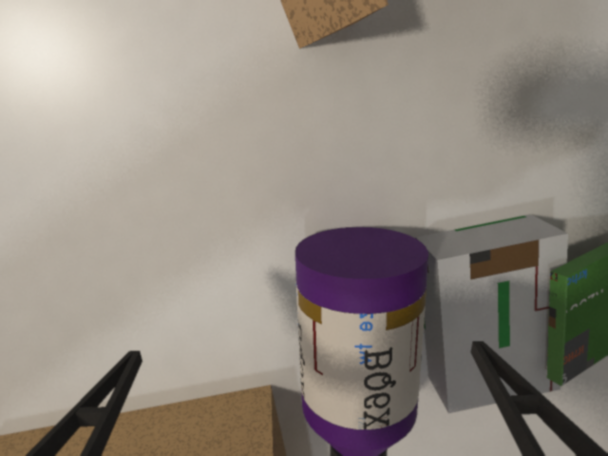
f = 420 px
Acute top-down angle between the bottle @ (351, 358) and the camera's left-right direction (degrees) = 88
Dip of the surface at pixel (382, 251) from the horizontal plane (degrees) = 90
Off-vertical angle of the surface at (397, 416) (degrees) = 66
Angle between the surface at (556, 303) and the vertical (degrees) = 21
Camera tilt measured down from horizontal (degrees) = 69
